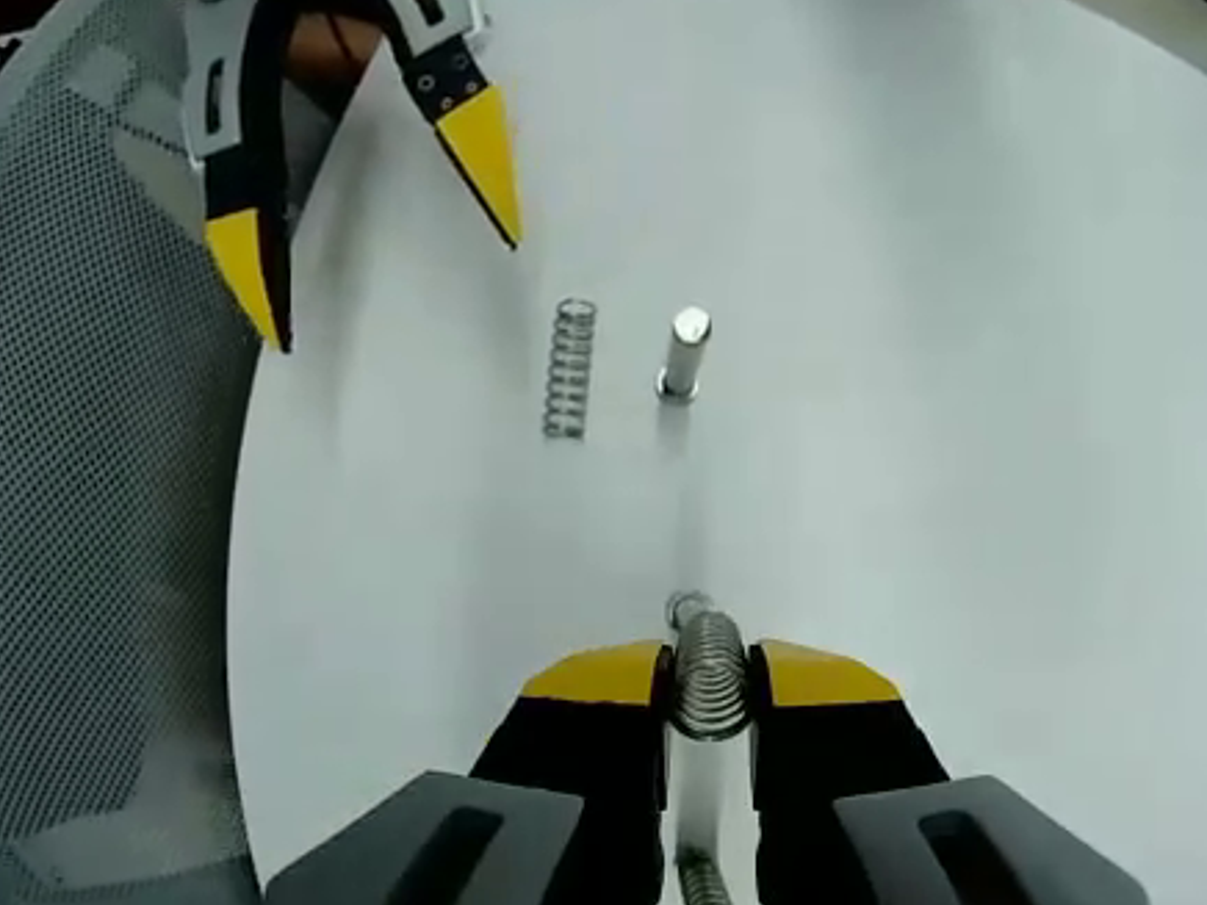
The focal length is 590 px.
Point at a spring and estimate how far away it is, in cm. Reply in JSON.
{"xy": [571, 333], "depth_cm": 22.5}
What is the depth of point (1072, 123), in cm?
31.6
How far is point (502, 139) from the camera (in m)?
0.16
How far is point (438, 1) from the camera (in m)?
0.14
